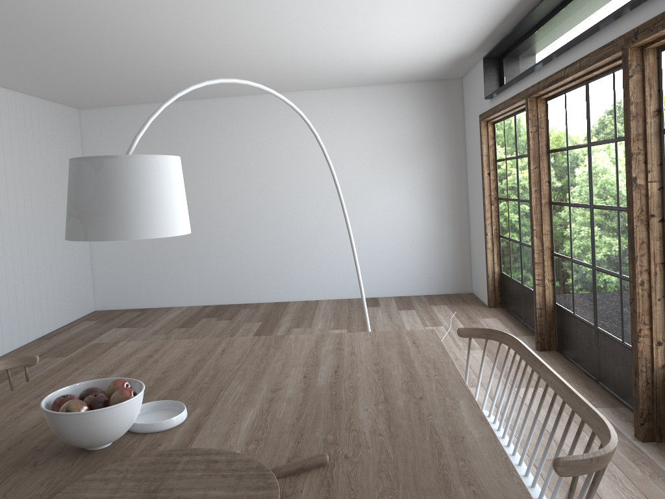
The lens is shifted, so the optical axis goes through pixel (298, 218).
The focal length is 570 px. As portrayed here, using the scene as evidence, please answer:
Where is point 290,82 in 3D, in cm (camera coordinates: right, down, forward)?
(-11, -168, 704)

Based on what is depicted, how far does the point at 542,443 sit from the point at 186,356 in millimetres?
2071

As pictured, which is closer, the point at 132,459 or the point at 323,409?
the point at 132,459

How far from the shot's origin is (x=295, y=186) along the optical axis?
307 inches

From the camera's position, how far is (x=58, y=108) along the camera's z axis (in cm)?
744

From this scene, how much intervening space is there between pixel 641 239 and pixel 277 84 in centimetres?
486

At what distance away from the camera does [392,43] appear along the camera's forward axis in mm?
5427

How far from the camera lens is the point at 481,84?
6488 millimetres

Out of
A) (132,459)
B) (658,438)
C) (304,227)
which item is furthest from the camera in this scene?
(304,227)

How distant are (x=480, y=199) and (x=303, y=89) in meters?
2.68

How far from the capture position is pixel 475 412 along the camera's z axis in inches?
74.6

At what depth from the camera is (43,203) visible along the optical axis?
6.95 metres

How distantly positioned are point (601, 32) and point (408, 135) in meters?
4.24

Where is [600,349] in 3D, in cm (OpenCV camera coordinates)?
(212, 92, 403)

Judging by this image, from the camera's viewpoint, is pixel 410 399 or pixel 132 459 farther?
pixel 410 399

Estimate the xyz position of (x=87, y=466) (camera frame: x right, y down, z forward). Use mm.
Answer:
(-621, 730, 1693)

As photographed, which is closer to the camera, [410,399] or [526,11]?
[410,399]

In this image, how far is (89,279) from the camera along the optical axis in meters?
8.05

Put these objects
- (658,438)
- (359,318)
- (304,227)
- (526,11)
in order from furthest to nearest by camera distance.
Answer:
(304,227)
(359,318)
(526,11)
(658,438)

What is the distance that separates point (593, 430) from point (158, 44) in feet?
14.4

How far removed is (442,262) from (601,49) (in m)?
4.55

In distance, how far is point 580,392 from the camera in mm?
3957

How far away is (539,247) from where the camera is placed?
4904 millimetres
